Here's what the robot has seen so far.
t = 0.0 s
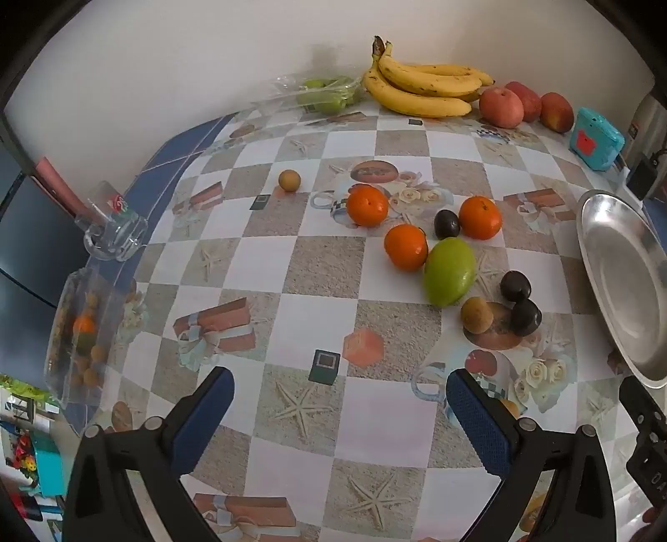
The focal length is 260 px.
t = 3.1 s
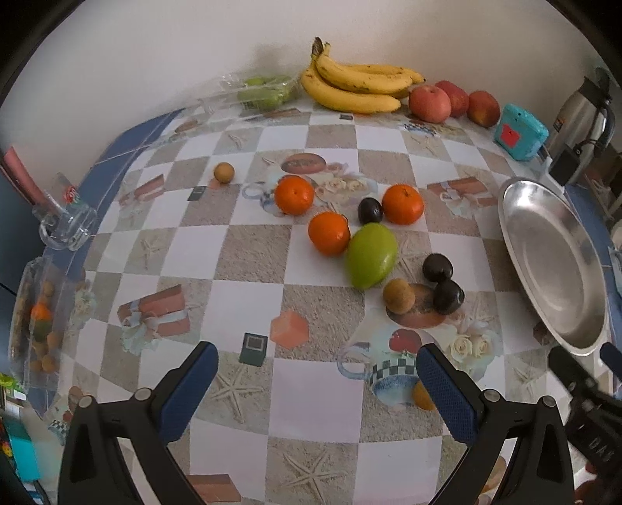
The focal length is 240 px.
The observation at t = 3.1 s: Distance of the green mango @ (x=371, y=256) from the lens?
About 17.1cm
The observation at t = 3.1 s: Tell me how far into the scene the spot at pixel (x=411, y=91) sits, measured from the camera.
About 29.1cm
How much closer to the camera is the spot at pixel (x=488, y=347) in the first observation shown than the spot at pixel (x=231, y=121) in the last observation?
16.4cm
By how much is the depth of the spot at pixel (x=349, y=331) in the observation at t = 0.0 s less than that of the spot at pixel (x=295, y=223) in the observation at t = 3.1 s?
3.2cm
